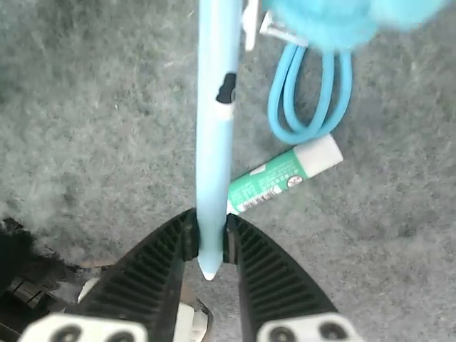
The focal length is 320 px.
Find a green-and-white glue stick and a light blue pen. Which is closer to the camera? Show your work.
Green-and-white glue stick: pixel (296, 165), depth ≈ 17.8 cm
Light blue pen: pixel (221, 16), depth ≈ 8.5 cm
Compare the depths: 8.5 < 17.8
Answer: light blue pen
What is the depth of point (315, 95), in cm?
18.1
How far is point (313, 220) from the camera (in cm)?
21.6
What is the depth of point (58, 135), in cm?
19.1
